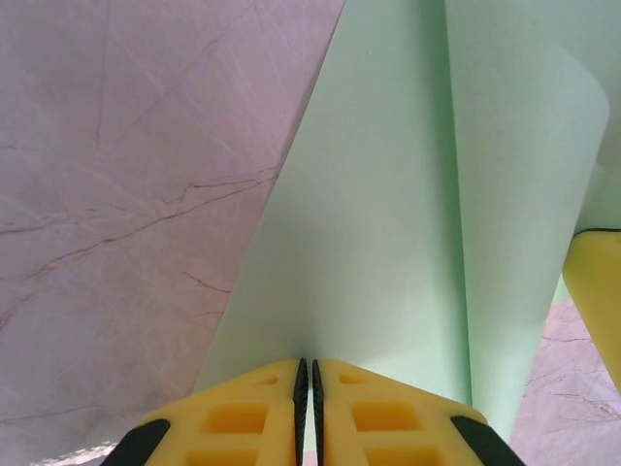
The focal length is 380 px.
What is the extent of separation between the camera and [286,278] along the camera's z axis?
82 millimetres

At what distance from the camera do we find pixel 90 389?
75mm

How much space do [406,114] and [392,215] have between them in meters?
0.02

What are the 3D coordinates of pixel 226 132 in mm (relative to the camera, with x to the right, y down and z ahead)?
(-14, -18, 68)

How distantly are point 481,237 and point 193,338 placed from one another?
75mm

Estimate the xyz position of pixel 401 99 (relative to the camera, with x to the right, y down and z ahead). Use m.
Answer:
(0.020, -0.027, 0.077)

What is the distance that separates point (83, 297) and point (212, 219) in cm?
2.7

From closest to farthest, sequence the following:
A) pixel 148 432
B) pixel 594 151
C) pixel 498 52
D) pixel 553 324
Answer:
pixel 148 432 < pixel 498 52 < pixel 594 151 < pixel 553 324

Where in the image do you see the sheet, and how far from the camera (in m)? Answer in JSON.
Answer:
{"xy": [388, 223], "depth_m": 0.086}

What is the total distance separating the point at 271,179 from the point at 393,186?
28 mm

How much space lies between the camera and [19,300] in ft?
0.21

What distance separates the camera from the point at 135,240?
0.07m

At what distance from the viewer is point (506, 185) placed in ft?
0.32

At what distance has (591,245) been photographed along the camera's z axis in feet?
0.32

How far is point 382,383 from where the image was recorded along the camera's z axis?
0.244 ft

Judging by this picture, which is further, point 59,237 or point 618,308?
point 618,308

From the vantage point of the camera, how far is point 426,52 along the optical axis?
0.250 feet
